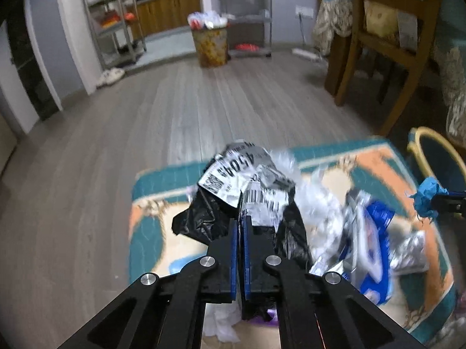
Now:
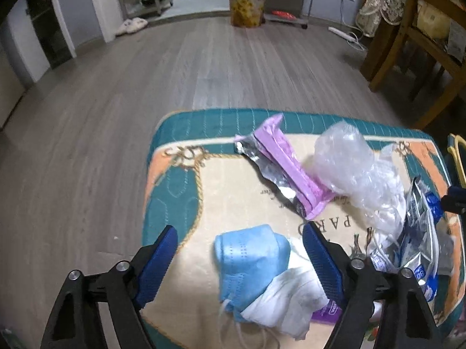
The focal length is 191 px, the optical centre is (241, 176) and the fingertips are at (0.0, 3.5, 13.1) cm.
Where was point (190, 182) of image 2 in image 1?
[157, 227]
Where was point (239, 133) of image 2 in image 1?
[188, 184]
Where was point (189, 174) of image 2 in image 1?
[156, 221]
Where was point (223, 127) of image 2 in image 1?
[177, 182]
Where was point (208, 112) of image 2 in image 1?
[166, 171]
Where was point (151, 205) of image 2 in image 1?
[132, 247]
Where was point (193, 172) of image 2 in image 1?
[158, 219]
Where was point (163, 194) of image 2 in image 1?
[140, 238]
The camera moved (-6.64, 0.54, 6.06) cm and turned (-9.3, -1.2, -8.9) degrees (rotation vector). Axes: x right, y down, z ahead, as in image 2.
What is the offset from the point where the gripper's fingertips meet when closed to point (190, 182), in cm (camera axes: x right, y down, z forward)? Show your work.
Same point in image 1: (157, 227)
Lens distortion: too large to triangulate
Depth ≈ 18.7 cm
Right of the camera = (x - centre x) × depth / focal length = (190 - 241) × 18.7 / 191 = -5.0 cm
Down from the camera = (y - centre y) × depth / focal length = (182 - 176) × 18.7 / 191 = 0.6 cm
Offset = (right, down, depth) - fingertips = (-5.0, 0.6, 18.7) - (0.0, 3.5, 13.1) = (-5.0, -2.9, 5.6) cm
Would closing now pinch that exact spot? no
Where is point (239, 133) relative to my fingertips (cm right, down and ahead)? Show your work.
Same point in image 1: (188, 184)
Lens distortion: small
Without the rotation = (188, 184) rotated by (9.3, 1.2, 8.9) degrees = (194, 145)
Shift in x = 194 - 239 = -45 px
Pixels from centre = 194 - 241 = -47 px
Depth = (focal length × move right - pixels from centre × move ahead) / shift = (191 × (-6.64) - (-47) × 6.06) / (-45) = (-1268.24 - (-284.82)) / (-45) = -983.42 / (-45) = 21.9 cm
Right of the camera ≈ -0.3 cm
Down from the camera ≈ -5.1 cm
Offset = (right, down, depth) - fingertips = (-0.3, -5.1, 21.9) - (0.0, 3.5, 13.1) = (-0.3, -8.6, 8.8) cm
Would closing now pinch that exact spot? no
